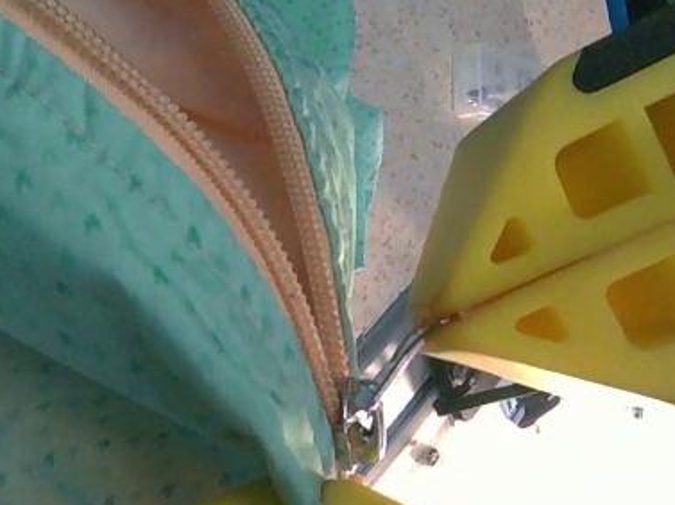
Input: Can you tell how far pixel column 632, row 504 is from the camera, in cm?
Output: Maybe 63.9 centimeters.
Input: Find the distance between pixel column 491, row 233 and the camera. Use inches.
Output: Close to 3.7 inches.
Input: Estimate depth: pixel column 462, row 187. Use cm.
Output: Maybe 10.2 centimeters.
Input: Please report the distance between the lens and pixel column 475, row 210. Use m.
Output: Its depth is about 0.096 meters.
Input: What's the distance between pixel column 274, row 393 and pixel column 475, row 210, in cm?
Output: Just about 3.6 centimeters.
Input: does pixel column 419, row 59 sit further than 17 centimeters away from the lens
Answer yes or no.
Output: yes
